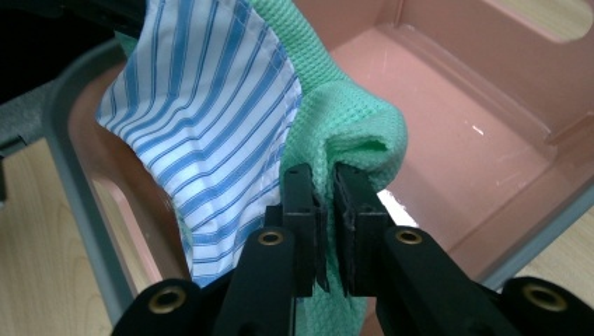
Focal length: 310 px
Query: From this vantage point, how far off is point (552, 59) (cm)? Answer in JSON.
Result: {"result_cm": 18.6}
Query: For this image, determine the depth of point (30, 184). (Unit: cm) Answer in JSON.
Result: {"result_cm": 23.5}
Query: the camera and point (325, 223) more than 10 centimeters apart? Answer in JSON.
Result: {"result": false}
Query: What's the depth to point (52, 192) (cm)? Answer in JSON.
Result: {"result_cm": 23.0}
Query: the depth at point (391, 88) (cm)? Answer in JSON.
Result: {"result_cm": 23.8}
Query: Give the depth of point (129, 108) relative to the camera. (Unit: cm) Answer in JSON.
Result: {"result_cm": 14.9}
